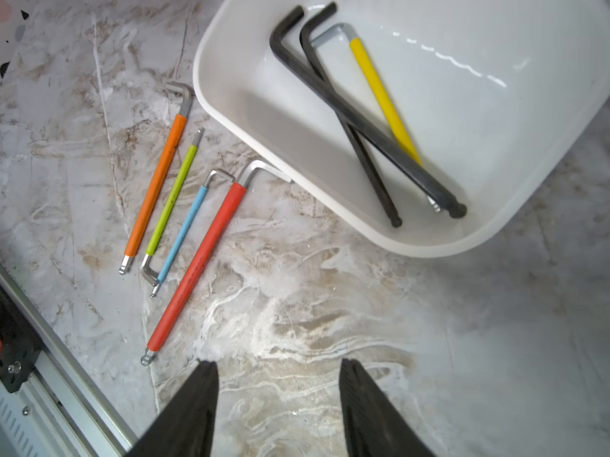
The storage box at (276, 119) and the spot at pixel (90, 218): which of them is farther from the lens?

That would be the spot at pixel (90, 218).

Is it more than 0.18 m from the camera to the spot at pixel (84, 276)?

yes

